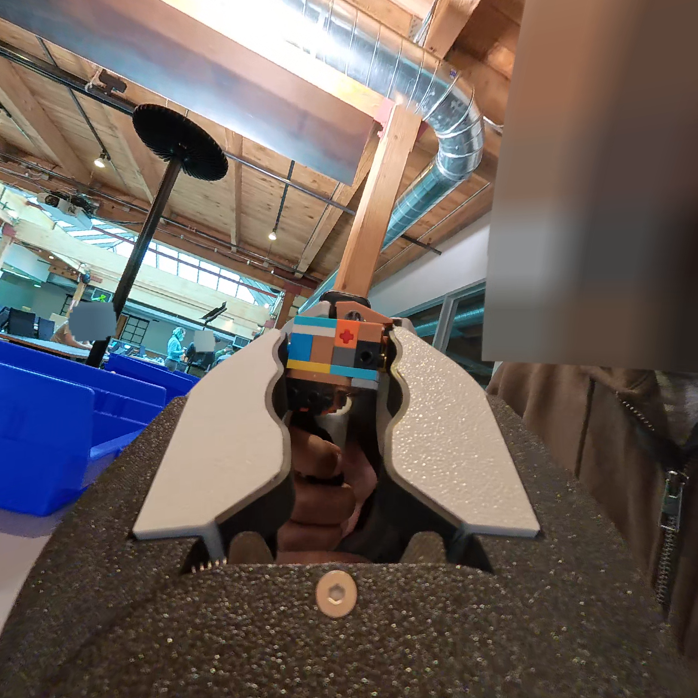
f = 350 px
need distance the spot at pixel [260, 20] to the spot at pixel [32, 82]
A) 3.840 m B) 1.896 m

A) 3.840 m

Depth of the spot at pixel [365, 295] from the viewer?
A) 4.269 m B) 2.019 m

B) 2.019 m

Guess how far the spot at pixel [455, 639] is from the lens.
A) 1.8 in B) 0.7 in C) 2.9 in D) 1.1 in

A) 1.8 in

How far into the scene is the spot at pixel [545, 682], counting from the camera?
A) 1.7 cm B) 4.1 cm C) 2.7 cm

B) 4.1 cm

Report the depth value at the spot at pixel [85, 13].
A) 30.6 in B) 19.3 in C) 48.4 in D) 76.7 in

D) 76.7 in

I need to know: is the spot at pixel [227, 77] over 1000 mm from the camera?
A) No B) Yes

B) Yes

